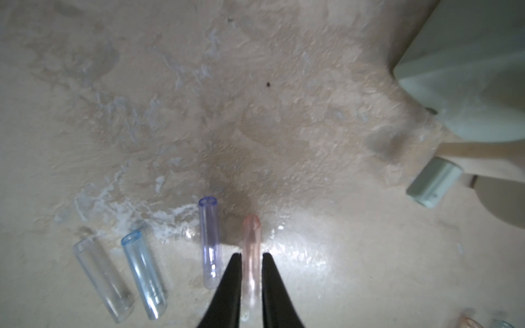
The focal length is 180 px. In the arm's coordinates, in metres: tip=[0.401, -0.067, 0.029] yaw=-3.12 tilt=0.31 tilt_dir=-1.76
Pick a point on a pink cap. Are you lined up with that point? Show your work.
Pink cap: at (251, 236)
Going straight down, the gripper lands at: (252, 250)
Offset right in the picture ≈ -0.001 m
Offset up in the picture ≈ 0.009 m
Picture right, in the arm's axes = (cos(yaw), sin(yaw)) = (cos(-3.12), sin(-3.12)) = (-1.000, -0.022)
Picture up, in the arm's axes = (-sin(yaw), cos(yaw)) = (0.022, -1.000)
Move = offset right * picture right + offset up * picture up = -0.001 * (-1.000, -0.022) + 0.009 * (0.022, -1.000) = (0.001, -0.009) m
Goal = tip + move = (0.401, -0.067) + (0.001, -0.009) = (0.402, -0.076) m
Distance to move = sqrt(0.001^2 + (-0.009)^2) = 0.009 m
Lined up (within 0.02 m)? 0.009 < 0.02, so yes
